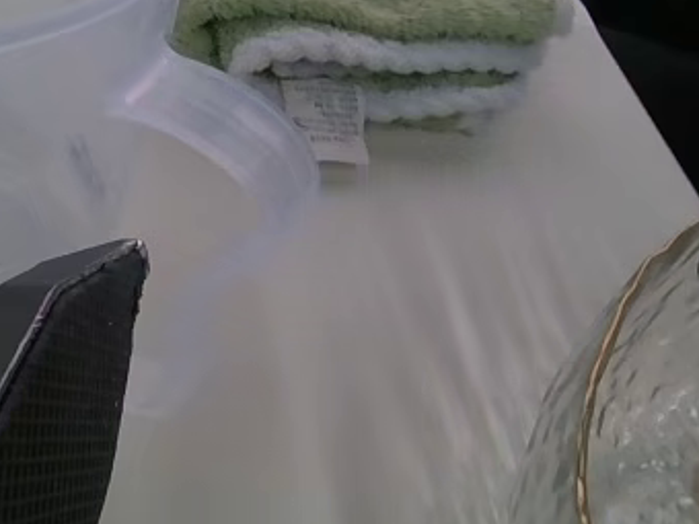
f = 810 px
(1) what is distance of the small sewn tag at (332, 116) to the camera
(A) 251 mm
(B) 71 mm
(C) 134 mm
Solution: (A)
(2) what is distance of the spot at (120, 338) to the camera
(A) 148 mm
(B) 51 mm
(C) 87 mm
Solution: (C)
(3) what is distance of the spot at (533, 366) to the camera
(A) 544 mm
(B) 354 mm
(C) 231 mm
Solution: (C)
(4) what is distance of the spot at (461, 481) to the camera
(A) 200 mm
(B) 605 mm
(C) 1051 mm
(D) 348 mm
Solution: (A)
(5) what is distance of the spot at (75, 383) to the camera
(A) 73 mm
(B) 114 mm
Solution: (A)
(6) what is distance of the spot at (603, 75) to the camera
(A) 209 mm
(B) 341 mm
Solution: (B)
